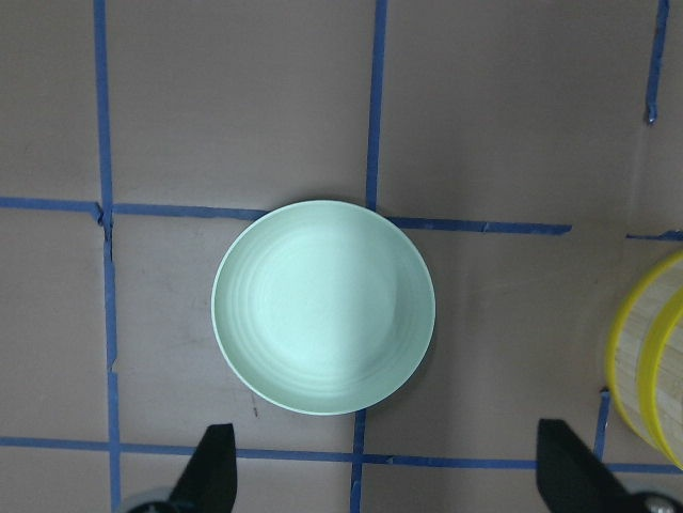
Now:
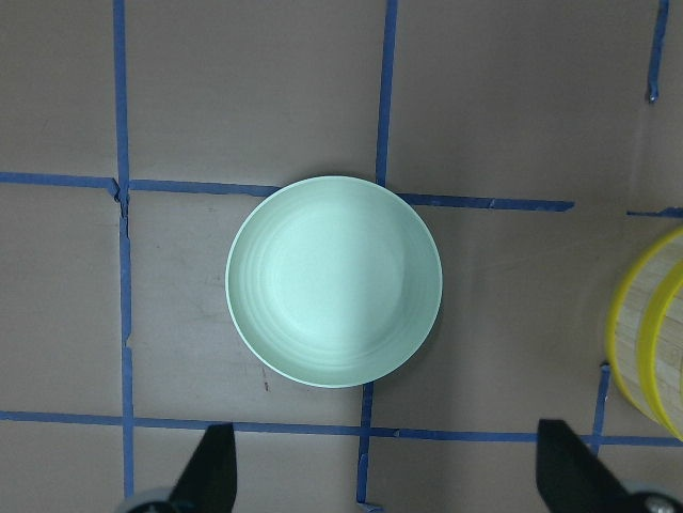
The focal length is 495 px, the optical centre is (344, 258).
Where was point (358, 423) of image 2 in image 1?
[350, 450]
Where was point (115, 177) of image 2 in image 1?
[99, 201]
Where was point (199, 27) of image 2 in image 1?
[183, 47]
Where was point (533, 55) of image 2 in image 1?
[528, 74]
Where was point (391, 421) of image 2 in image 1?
[383, 448]
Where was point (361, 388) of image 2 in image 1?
[353, 415]
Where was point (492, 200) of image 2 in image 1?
[486, 223]
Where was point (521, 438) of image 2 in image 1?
[521, 466]
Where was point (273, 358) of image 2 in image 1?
[262, 386]
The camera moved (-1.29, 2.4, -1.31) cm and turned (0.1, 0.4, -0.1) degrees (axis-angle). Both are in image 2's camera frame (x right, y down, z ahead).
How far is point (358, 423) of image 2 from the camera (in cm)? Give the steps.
In image 1: (350, 450)
Lens distortion: small
Without the rotation = (350, 450) rotated by (-0.1, -0.4, 0.1) degrees = (346, 451)
Disparity in y = 451 - 423 = 28 px
Pixels from centre = 451 - 258 = 193 px
Depth = (focal length * move down - pixels from centre * move ahead) / disparity = (495 * 2.4 - 193 * (-1.31)) / 28 = (1188 - (-252.83)) / 28 = 1440.83 / 28 = 51.5 cm
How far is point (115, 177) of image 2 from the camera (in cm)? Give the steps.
In image 1: (99, 201)
Lens distortion: small
Without the rotation = (99, 201) rotated by (-0.1, -0.4, 0.1) degrees = (95, 201)
Disparity in y = 201 - 177 = 24 px
Pixels from centre = 201 - 258 = -57 px
Depth = (focal length * move down - pixels from centre * move ahead) / disparity = (495 * 2.4 - (-57) * (-1.31)) / 24 = (1188 - 74.67) / 24 = 1113.33 / 24 = 46.4 cm
